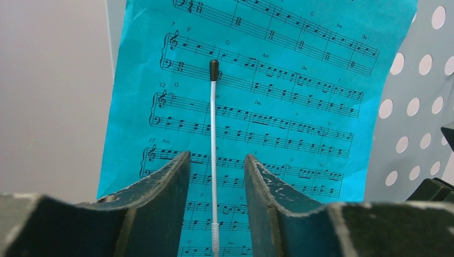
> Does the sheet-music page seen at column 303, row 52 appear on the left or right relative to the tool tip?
right
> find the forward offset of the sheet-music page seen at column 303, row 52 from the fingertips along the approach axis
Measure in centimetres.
roughly 6.9 cm
